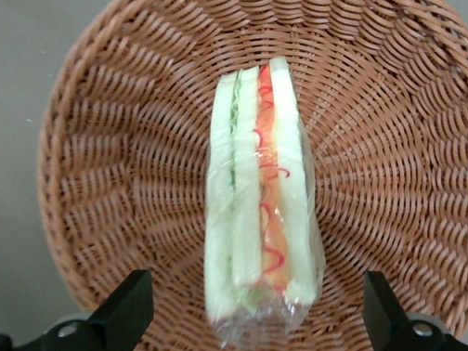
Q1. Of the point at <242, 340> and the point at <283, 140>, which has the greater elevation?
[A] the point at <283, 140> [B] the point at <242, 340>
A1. [B]

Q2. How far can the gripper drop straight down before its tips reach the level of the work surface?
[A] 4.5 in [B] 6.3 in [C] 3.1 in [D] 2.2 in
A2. [A]

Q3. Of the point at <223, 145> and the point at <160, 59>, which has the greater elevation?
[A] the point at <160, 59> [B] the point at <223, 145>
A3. [B]

